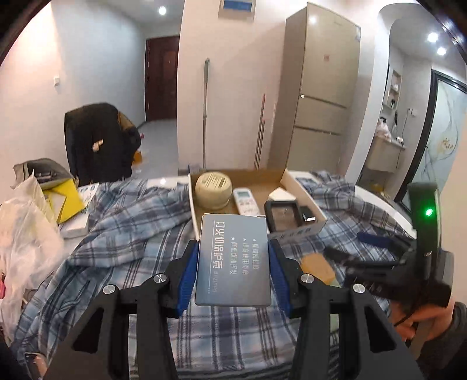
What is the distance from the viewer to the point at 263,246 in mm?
110

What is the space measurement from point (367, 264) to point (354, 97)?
5.017 feet

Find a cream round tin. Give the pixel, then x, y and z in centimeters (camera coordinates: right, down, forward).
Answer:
[213,187], at (-3.7, -1.8, 33.2)

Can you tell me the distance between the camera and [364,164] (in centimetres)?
159.8

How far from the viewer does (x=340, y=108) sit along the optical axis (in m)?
1.113

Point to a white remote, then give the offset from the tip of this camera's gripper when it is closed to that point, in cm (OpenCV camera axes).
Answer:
(245, 200), offset (2.6, -2.8, 23.1)

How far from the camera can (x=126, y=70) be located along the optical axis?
2.172 meters

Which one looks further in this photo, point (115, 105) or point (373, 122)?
point (115, 105)

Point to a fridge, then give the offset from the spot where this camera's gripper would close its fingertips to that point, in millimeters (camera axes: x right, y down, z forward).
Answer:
(324,88), offset (671, -839, 887)

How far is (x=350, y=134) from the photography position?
4.745 feet

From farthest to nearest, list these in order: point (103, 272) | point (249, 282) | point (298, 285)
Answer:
point (103, 272), point (249, 282), point (298, 285)

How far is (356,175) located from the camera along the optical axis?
1636mm

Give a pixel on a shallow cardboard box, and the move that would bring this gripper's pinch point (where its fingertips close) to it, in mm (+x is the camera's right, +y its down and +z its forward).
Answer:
[295,187], offset (143, -57, 268)

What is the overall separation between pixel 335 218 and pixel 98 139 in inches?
58.13

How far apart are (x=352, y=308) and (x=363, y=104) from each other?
74.22 inches

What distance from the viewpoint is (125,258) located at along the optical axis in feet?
0.758

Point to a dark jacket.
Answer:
(96, 137)

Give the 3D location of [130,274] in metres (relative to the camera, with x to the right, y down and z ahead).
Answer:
(-0.156, 0.117, 0.222)

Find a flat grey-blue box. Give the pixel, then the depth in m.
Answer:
(234, 260), 0.102 m

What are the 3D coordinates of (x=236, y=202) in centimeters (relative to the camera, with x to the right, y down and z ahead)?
(0.5, 0.9, 36.1)

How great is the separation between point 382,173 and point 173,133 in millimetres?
3606

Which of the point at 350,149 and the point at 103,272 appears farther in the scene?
the point at 350,149

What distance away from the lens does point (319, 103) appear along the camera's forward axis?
1096mm
